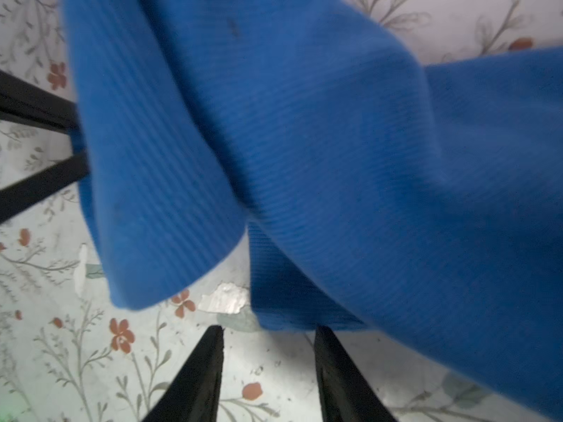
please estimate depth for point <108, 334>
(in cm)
approx. 13.6 cm
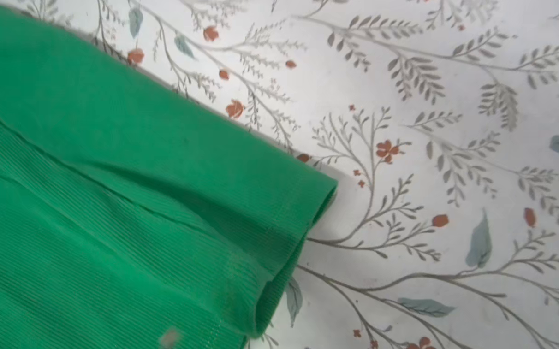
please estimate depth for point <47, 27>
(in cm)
approx. 18.7 cm
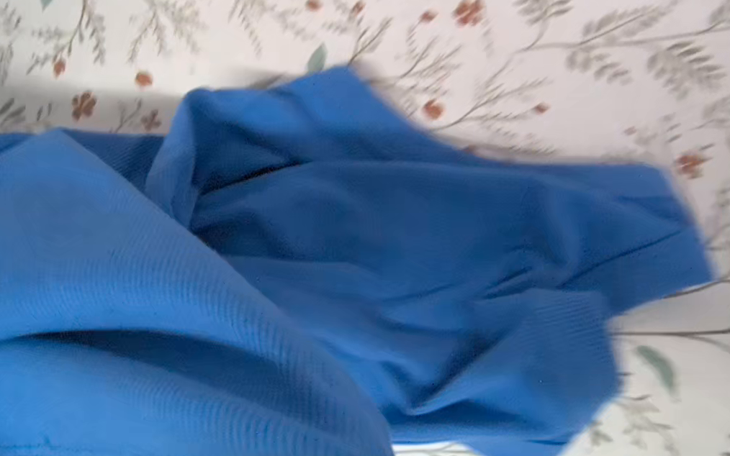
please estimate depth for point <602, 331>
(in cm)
approx. 22.0 cm
